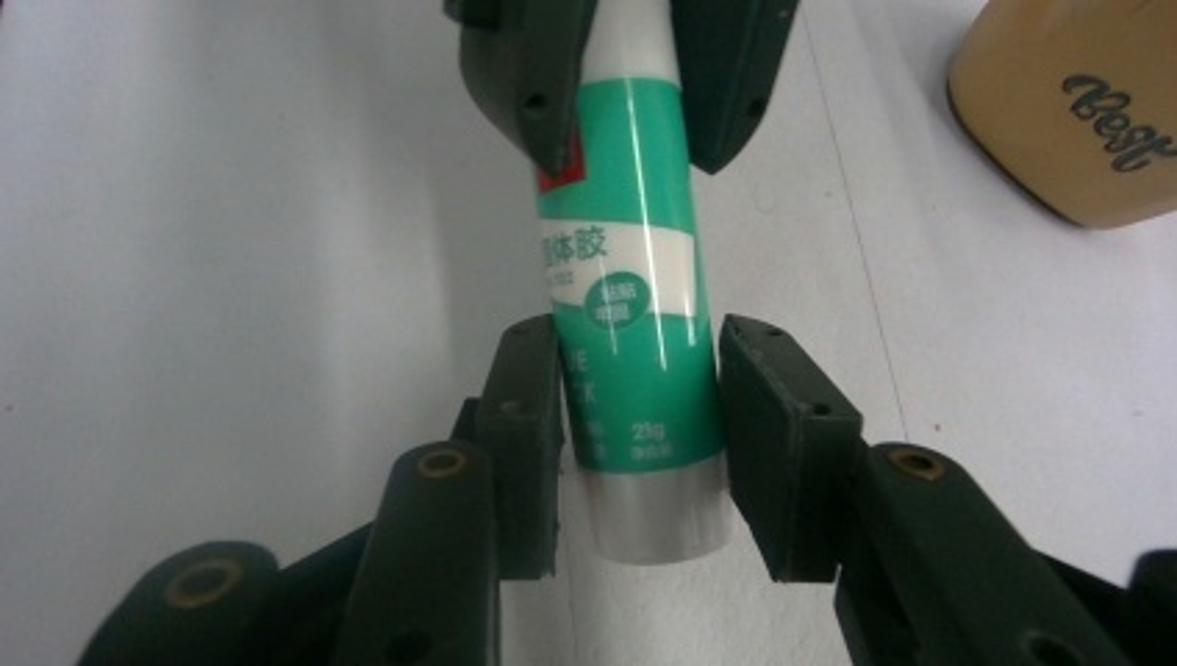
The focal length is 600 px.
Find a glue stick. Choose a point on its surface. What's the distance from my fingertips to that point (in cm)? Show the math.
Where the fingertips would meet: at (634, 379), depth: about 11.2 cm
Glue stick: at (623, 267), depth: about 8.4 cm
Forward = object depth - fingertip depth = 8.4 - 11.2 = -2.8 cm
Right of the fingertips: about -0.4 cm
Down from the fingertips: about -1.8 cm
Total distance = sqrt(forward^2 + right^2 + down^2) = sqrt((-2.8)^2 + (-0.4)^2 + (-1.8)^2) = 3.4 cm
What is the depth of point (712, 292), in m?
0.15
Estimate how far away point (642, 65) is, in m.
0.08
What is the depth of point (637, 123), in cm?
8.4
